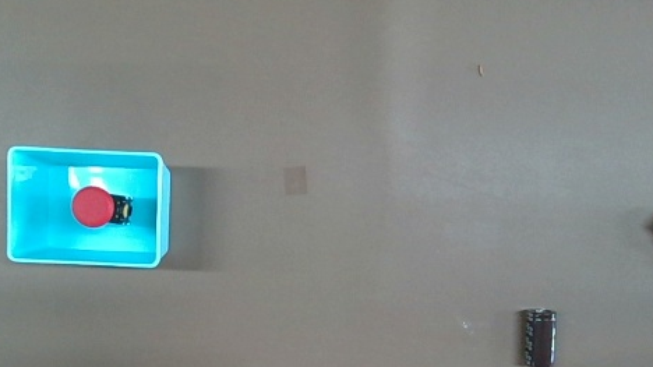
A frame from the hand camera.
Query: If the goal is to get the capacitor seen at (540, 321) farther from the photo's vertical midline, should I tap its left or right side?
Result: left
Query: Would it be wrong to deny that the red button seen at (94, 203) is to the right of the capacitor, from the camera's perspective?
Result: no
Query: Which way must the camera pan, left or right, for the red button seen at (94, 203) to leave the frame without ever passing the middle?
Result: right
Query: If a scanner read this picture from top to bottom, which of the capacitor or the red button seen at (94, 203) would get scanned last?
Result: the capacitor
